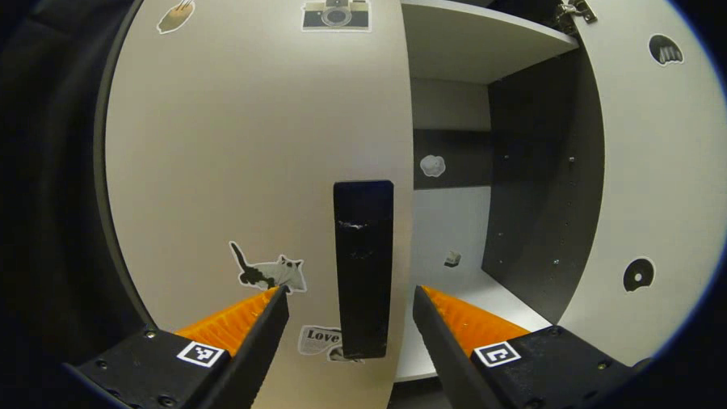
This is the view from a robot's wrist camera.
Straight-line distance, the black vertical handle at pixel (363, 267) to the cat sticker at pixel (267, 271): 3.1 inches.
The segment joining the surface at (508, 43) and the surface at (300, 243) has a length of 13.6 inches.
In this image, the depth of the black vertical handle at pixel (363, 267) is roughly 5.2 inches.
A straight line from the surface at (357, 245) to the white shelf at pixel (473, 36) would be 11.7 inches long.
